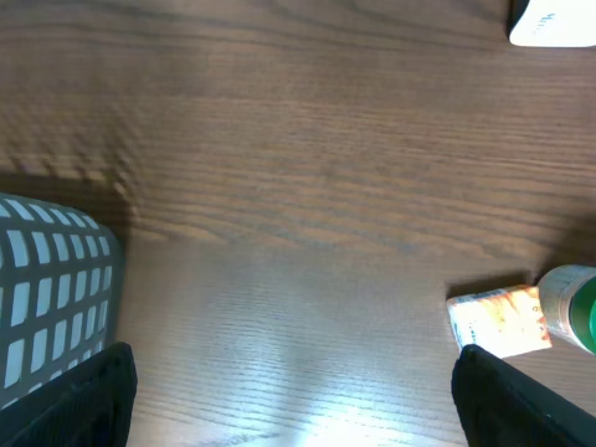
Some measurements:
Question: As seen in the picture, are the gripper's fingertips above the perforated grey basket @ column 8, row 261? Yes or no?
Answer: no

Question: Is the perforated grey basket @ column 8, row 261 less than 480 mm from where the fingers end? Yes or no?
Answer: yes

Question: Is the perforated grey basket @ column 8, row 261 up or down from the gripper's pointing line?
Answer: down

